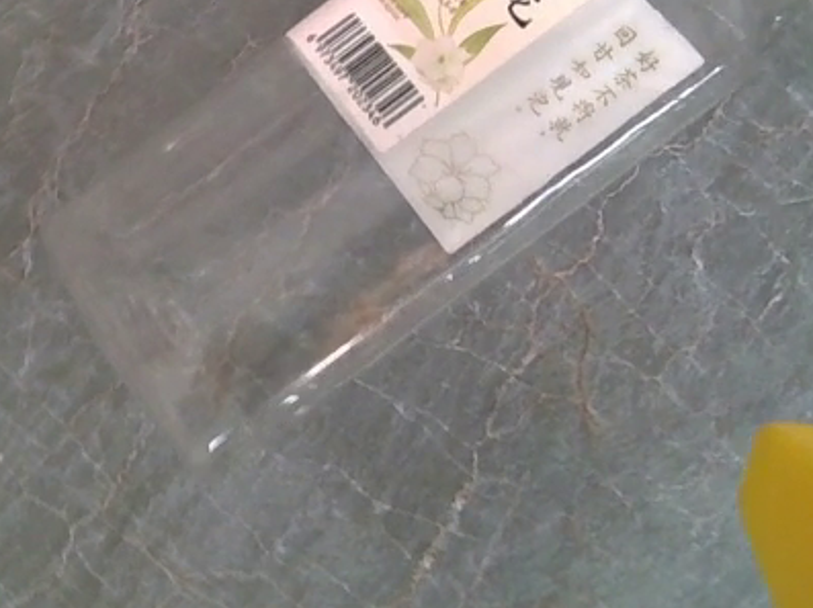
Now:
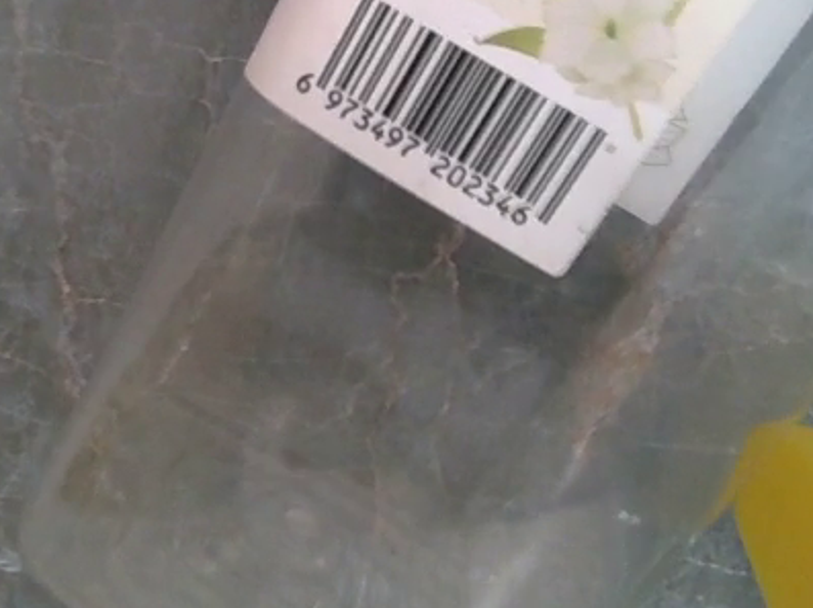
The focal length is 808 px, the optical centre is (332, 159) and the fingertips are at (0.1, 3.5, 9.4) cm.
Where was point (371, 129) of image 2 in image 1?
[330, 65]
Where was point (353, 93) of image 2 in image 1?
[329, 48]
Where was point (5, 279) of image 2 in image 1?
[53, 94]
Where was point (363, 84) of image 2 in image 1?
[335, 46]
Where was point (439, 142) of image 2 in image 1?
[356, 78]
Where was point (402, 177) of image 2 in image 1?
[335, 88]
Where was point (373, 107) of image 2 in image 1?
[335, 56]
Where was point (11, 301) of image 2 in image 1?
[47, 109]
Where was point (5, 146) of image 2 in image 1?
[109, 25]
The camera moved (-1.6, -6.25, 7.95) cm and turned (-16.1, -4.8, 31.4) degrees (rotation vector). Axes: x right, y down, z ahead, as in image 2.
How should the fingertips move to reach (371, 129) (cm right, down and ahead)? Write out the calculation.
Match in image 1: (330, 65)
Lens distortion: small
Without the rotation = (330, 65) rotated by (16.1, 4.8, -31.4) degrees = (281, -170)
Shift in y = -170 − 129 = -299 px
Pixels from centre = -170 − 159 = -329 px
Depth = (focal length × move down − pixels from centre × move ahead) / shift = (808 × (-6.25) − (-329) × 7.95) / (-299) = (-5050 − (-2615.55)) / (-299) = -2434.45 / (-299) = 8.1 cm
Right of the camera = (x − centre x) × depth / focal length = (371 − 332) × 8.1 / 808 = 0.4 cm
Down from the camera = (y − centre y) × depth / focal length = (129 − 159) × 8.1 / 808 = -0.3 cm
From the fingertips = (right, down, depth) − fingertips = (0.4, -0.3, 8.1) − (0.1, 3.5, 9.4) = (0.3, -3.8, -1.3) cm
Between the fingers? no
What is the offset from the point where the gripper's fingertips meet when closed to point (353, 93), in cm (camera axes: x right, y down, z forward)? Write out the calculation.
Match in image 1: (329, 48)
Lens distortion: small
Without the rotation = (329, 48) rotated by (16.1, 4.8, -31.4) degrees = (270, -186)
Shift in y = -186 − 93 = -279 px
Pixels from centre = -186 − 159 = -345 px
Depth = (focal length × move down − pixels from centre × move ahead) / shift = (808 × (-6.25) − (-345) × 7.95) / (-279) = (-5050 − (-2742.75)) / (-279) = -2307.25 / (-279) = 8.3 cm
Right of the camera = (x − centre x) × depth / focal length = (353 − 332) × 8.3 / 808 = 0.2 cm
Down from the camera = (y − centre y) × depth / focal length = (93 − 159) × 8.3 / 808 = -0.7 cm
From the fingertips = (right, down, depth) − fingertips = (0.2, -0.7, 8.3) − (0.1, 3.5, 9.4) = (0.1, -4.2, -1.1) cm
Between the fingers? no
